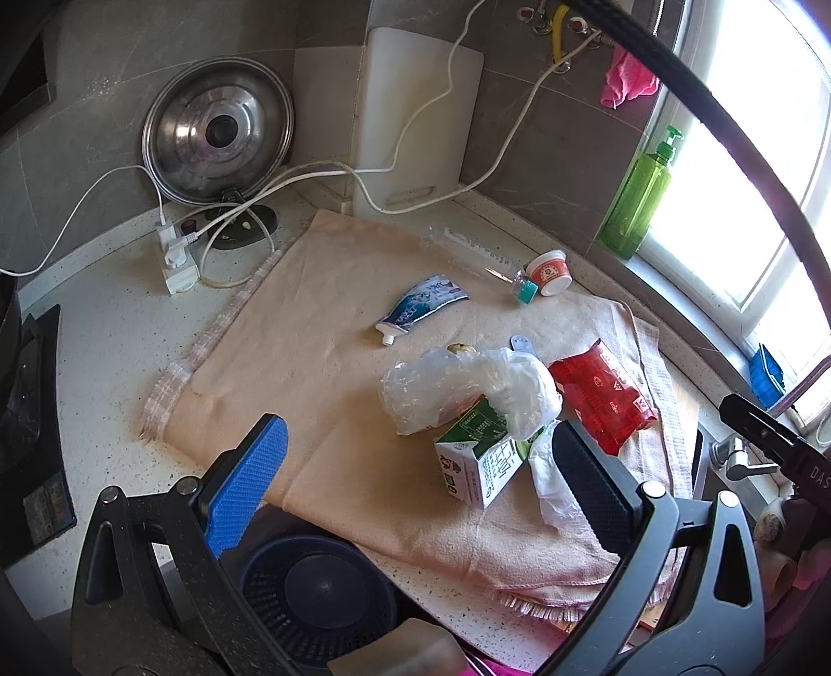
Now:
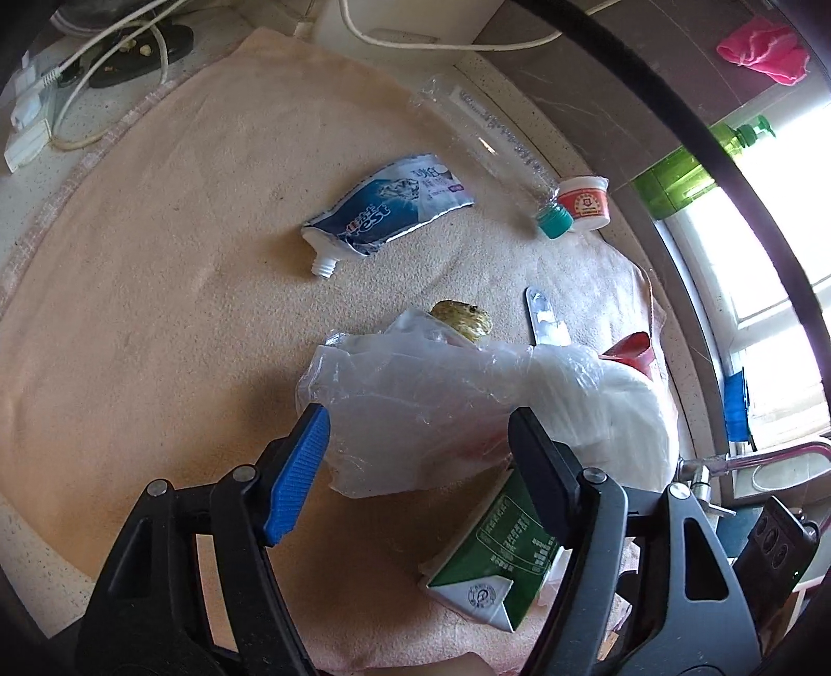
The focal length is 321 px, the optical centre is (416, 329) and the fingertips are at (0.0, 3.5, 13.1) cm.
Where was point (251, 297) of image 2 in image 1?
[355, 356]
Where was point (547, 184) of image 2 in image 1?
[515, 270]
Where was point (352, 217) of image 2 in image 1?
[398, 316]
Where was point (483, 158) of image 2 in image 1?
[474, 267]
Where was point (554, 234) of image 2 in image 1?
[527, 300]
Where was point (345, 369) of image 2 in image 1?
[400, 373]
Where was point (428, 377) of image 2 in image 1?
[436, 371]
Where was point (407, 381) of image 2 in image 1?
[427, 375]
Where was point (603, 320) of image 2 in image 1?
[581, 345]
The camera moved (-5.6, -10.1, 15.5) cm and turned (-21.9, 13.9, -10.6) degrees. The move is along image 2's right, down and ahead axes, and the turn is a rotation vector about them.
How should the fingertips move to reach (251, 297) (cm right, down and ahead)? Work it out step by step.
Match in image 1: (355, 356)
Lens distortion: large, but it mostly cancels out here
Corrected for the turn = (355, 356) rotated by (21.9, -13.9, 10.6) degrees = (270, 206)
Disparity in y = 206 - 297 = -91 px
Pixels from centre = 206 - 329 = -123 px
Depth = (focal length * move down - pixels from centre * move ahead) / disparity = (321 * (-10.1) - (-123) * 15.5) / (-91) = (-3242.1 - (-1906.5)) / (-91) = -1335.6 / (-91) = 14.7 cm
Right of the camera ≈ -8.4 cm
Down from the camera ≈ -1.6 cm
From the fingertips = (right, down, depth) - fingertips = (-8.4, -1.6, 14.7) - (0.0, 3.5, 13.1) = (-8.4, -5.1, 1.6) cm
If I closed now, would that point be between the fingertips? no
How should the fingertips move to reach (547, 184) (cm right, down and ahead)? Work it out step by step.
Match in image 1: (515, 270)
Lens distortion: too large to triangulate
Depth ≈ 25.3 cm
Right of the camera ≈ 11.9 cm
Down from the camera ≈ -13.1 cm
From the fingertips = (right, down, depth) - fingertips = (11.9, -13.1, 25.3) - (0.0, 3.5, 13.1) = (11.9, -16.6, 12.2) cm
If I closed now, would that point be between the fingertips? no
